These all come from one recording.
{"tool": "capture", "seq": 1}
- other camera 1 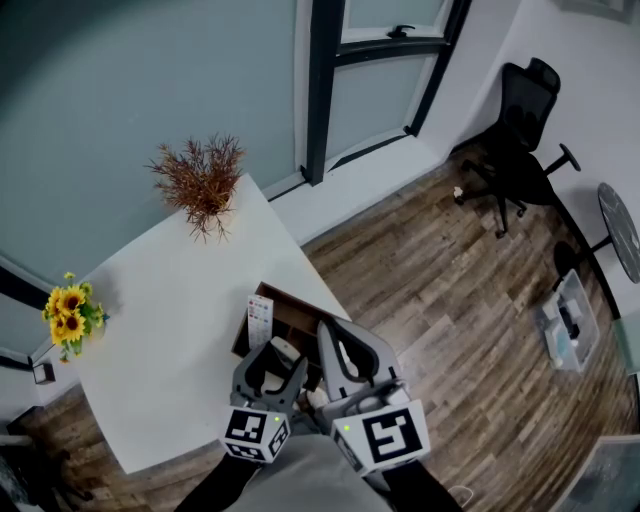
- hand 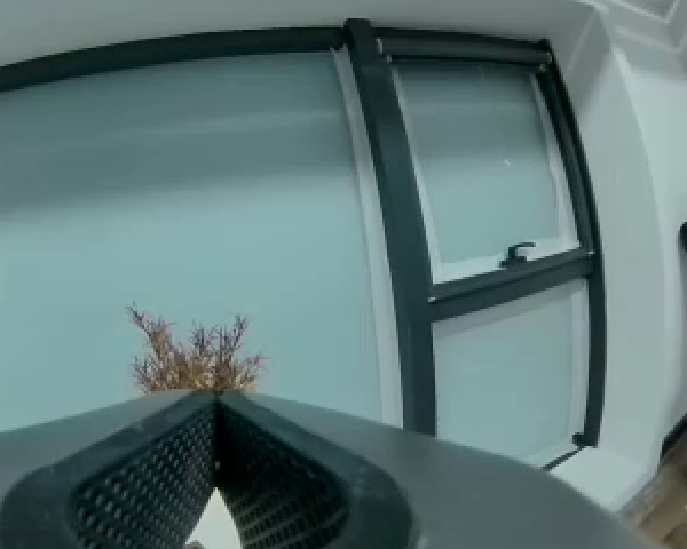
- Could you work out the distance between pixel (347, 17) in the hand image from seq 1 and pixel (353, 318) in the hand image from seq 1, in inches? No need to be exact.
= 37
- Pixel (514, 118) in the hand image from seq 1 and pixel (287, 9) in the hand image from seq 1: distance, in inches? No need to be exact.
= 38
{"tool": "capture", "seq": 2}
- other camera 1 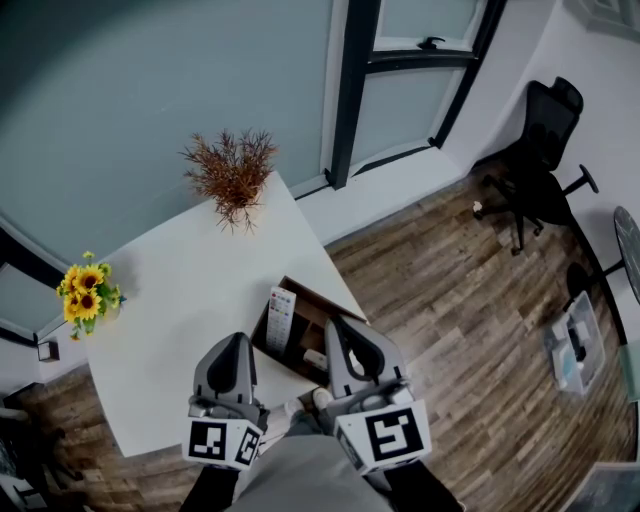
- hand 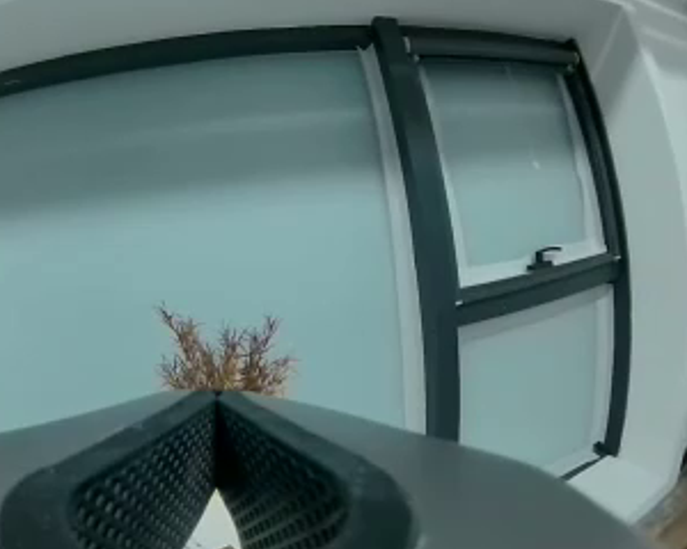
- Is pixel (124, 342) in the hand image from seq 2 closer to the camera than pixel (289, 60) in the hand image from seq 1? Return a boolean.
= True
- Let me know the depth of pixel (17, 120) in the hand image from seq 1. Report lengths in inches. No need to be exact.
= 25
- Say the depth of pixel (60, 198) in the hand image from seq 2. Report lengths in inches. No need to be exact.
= 29
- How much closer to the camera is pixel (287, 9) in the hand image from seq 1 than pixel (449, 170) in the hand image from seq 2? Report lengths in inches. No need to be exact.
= 12
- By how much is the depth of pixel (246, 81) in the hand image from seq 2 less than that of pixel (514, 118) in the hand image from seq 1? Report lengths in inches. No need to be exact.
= 16
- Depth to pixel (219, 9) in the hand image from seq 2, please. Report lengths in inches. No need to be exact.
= 28
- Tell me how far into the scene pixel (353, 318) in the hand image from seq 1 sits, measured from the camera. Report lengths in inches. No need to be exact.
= 42
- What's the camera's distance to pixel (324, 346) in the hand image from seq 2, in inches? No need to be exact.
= 40
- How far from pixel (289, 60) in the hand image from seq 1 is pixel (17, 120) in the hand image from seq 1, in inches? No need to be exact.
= 35
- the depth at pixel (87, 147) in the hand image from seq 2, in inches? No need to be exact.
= 30
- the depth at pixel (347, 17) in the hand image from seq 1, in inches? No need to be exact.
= 37
